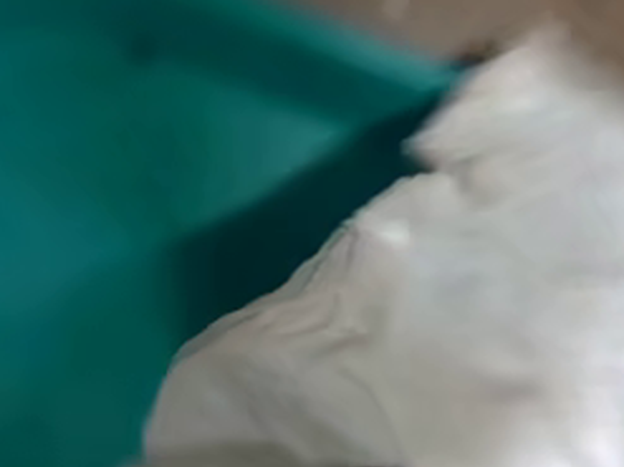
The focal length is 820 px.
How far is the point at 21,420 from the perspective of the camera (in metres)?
0.157

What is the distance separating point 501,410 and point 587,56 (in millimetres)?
75

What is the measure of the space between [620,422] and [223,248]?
85 millimetres

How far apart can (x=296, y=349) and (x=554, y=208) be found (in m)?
0.055

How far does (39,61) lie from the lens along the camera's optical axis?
0.500ft

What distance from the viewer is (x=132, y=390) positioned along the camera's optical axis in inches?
6.28

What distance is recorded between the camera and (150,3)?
5.63 inches

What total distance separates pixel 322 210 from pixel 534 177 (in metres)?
0.041

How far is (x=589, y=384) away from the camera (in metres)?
0.157

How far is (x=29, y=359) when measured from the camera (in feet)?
0.514

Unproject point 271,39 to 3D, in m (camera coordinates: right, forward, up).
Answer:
(-0.007, 0.145, 0.034)

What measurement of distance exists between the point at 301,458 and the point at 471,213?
5.4 centimetres

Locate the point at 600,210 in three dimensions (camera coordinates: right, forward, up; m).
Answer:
(0.056, 0.153, 0.004)

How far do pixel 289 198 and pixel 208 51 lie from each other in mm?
31

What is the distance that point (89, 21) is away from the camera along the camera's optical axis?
149mm

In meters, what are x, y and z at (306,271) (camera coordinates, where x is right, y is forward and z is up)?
(0.000, 0.158, -0.007)

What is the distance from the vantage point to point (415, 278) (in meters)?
0.152

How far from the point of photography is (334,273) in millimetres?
153
